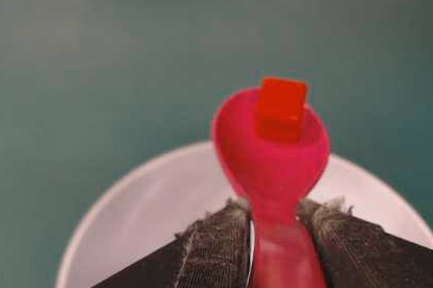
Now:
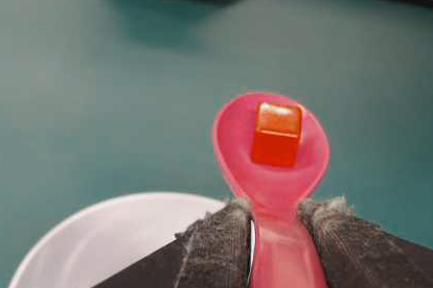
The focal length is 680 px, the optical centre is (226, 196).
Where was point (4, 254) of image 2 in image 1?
[56, 233]
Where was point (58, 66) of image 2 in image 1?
[80, 15]
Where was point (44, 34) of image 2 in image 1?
out of view
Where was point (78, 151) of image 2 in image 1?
[117, 106]
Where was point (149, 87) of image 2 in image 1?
[182, 20]
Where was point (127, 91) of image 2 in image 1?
[159, 29]
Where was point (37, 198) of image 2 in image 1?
[81, 166]
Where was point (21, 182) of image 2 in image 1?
[61, 150]
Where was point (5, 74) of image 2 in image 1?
[26, 34]
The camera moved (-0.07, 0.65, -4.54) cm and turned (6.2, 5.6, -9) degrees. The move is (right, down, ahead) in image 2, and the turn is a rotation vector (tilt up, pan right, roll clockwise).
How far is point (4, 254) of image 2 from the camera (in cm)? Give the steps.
Same point in image 1: (56, 233)
Lens distortion: small
With the camera's turn undone = (56, 233) rotated by (-6.2, -5.6, 9) degrees = (-28, 276)
Shift in x = -28 - 4 = -32 px
Pixels from centre = -28 - 226 = -254 px
Depth = (focal length * move right - pixels from centre * move ahead) / shift = (680 * (-0.07) - (-254) * (-4.54)) / (-32) = (-47.6 - 1153.16) / (-32) = -1200.76 / (-32) = 37.5 cm
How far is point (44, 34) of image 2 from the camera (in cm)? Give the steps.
Same point in image 1: out of view, so can't triangulate
Depth: about 49.6 cm
